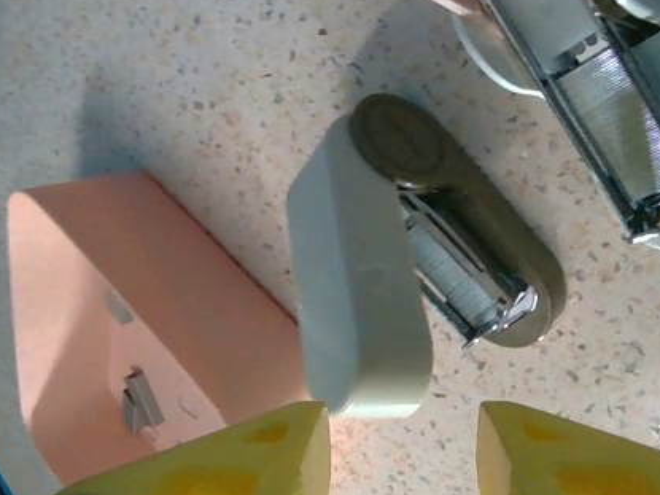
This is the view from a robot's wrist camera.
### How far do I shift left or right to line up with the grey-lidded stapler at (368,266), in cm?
Left by 0.6 cm

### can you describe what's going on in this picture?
a small stapler with a pale grey top and a dark brownish base sits open on a speckled surface, next to a pink container with a few small metallic pieces inside. part of another open metal mechanism loaded with staples shows in the top right corner. two yellow gripper fingers reach in from the bottom edge.

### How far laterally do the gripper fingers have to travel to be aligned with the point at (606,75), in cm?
Right by 3.3 cm

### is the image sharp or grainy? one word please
grainy

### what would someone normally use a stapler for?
it's used to fasten sheets of paper together.

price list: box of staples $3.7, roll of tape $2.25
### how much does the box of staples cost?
the box of staples costs $3.7.

